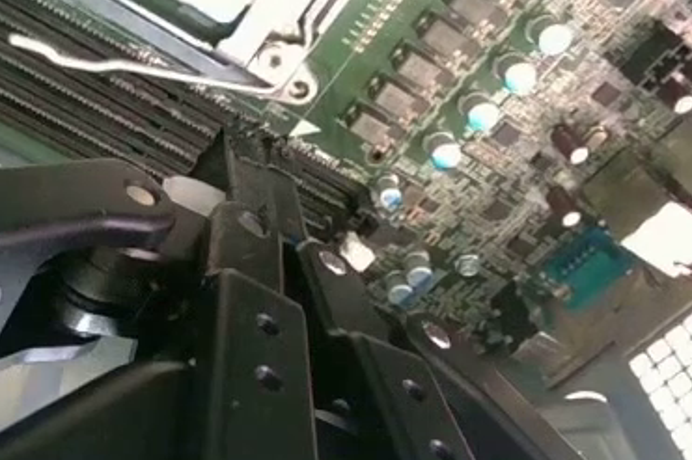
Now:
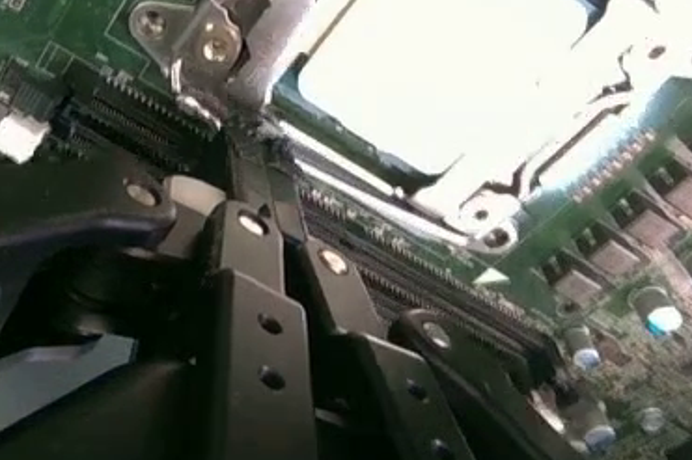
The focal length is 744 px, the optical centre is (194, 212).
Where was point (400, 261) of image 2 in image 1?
[223, 114]
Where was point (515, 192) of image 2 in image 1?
[302, 42]
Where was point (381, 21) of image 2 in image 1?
out of view
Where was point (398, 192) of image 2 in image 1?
[205, 45]
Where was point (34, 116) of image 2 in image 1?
out of view
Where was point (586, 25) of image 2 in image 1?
out of view
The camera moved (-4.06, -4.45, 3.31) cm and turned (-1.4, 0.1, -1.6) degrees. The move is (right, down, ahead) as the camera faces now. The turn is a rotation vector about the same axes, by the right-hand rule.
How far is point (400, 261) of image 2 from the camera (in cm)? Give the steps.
Match in image 1: (223, 114)
Lens distortion: small
With the camera's turn undone = (223, 114) rotated by (1.4, -0.1, 1.6) degrees = (225, 96)
Disparity in x = 225 - 400 = -175 px
Pixels from centre = 225 - 194 = 31 px
Depth = (focal length × move right - pixels from centre × move ahead) / disparity = (744 × (-4.06) - 31 × 3.31) / (-175) = (-3020.64 - 102.61) / (-175) = -3123.25 / (-175) = 17.8 cm
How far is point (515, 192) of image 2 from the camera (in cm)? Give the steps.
Match in image 1: (302, 42)
Lens distortion: small
With the camera's turn undone = (302, 42) rotated by (1.4, -0.1, 1.6) degrees = (306, 26)
Disparity in x = 306 - 515 = -209 px
Pixels from centre = 306 - 194 = 112 px
Depth = (focal length × move right - pixels from centre × move ahead) / disparity = (744 × (-4.06) - 112 × 3.31) / (-209) = (-3020.64 - 370.72) / (-209) = -3391.36 / (-209) = 16.2 cm
